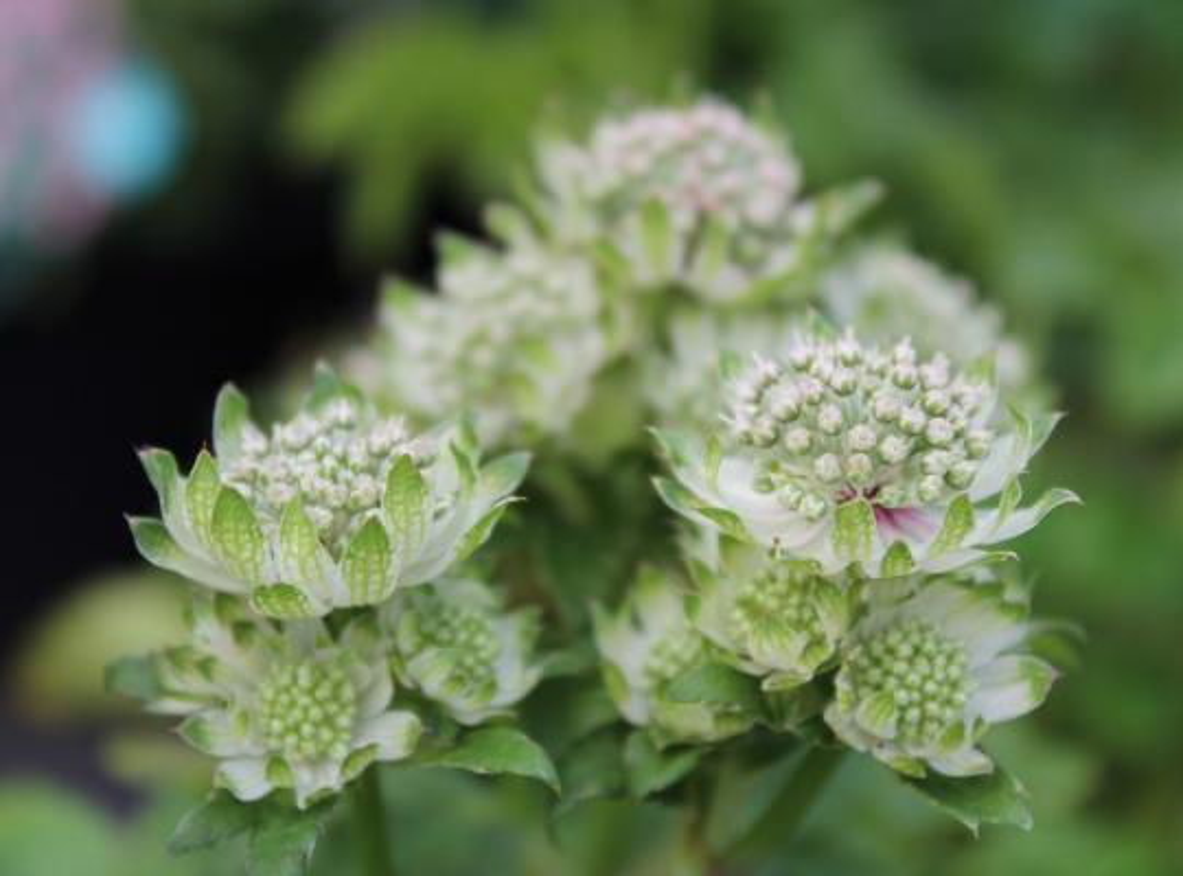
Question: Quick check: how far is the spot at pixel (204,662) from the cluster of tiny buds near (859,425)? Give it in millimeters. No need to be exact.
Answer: 50 mm

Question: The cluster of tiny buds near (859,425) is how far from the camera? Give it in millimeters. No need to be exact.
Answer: 189 mm

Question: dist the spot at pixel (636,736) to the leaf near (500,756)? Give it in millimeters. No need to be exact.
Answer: 15 mm

